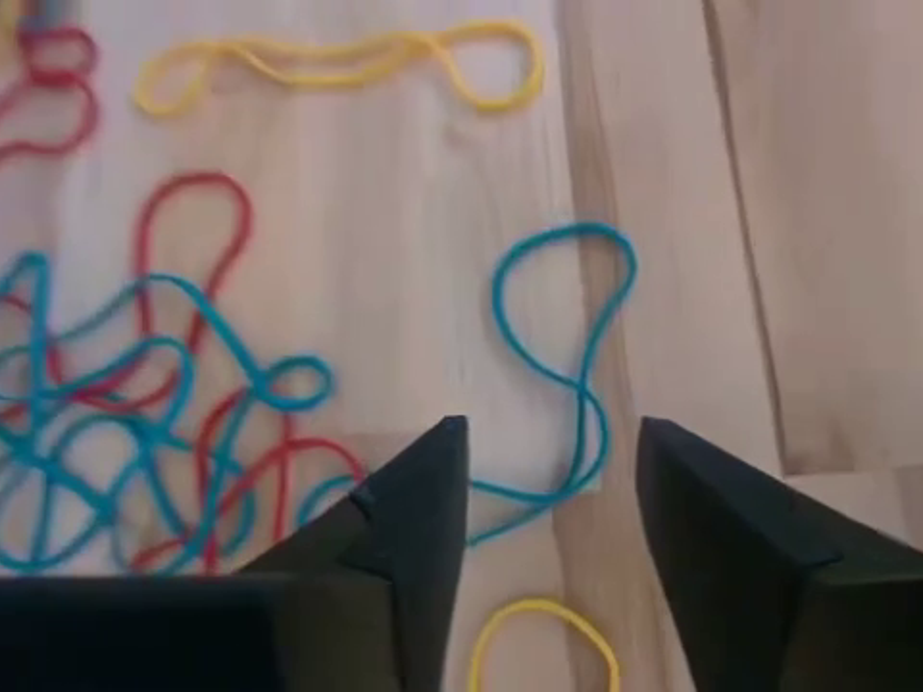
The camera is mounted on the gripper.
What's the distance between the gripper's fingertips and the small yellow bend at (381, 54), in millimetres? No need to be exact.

Roughly 155 mm.

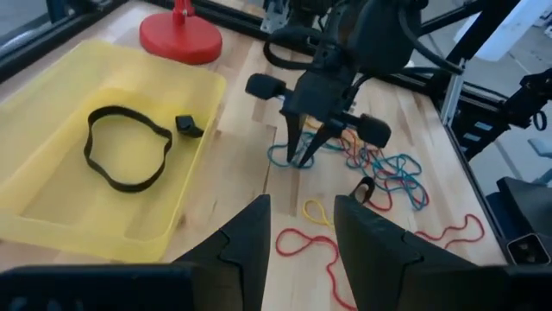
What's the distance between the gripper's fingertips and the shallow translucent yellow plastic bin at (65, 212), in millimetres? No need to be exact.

Roughly 277 mm.

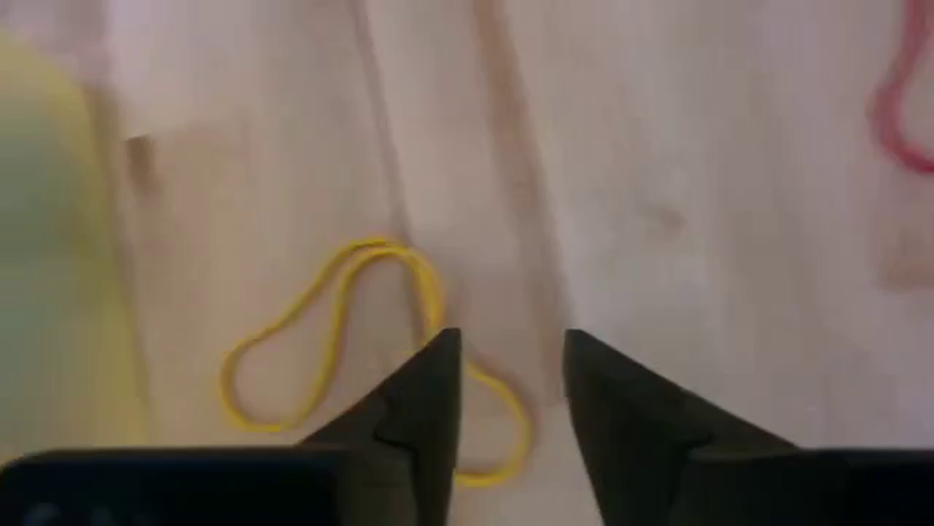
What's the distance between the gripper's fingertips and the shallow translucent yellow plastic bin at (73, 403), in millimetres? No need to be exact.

Roughly 146 mm.

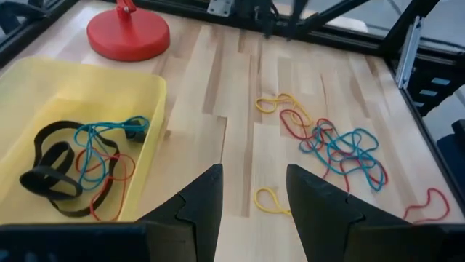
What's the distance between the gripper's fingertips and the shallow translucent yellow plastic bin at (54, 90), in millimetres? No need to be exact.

Roughly 365 mm.

